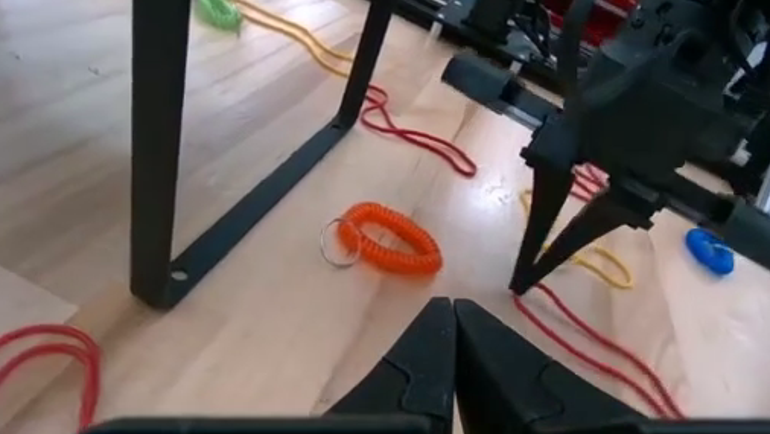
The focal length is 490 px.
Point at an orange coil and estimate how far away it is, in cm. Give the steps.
Pixel: (396, 262)
Opposite edges: (342, 217), (440, 266)
Apparent size = √((440 − 342)² + (266 − 217)²) = 110 px
True size ≈ 5.9 cm
Distance = focal length × true size / apparent size = 490 × 5.9 / 110 = 26.3 cm
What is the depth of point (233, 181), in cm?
26.5
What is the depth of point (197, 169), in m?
0.262
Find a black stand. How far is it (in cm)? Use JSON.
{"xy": [166, 277], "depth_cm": 17.9}
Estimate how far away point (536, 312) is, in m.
0.279
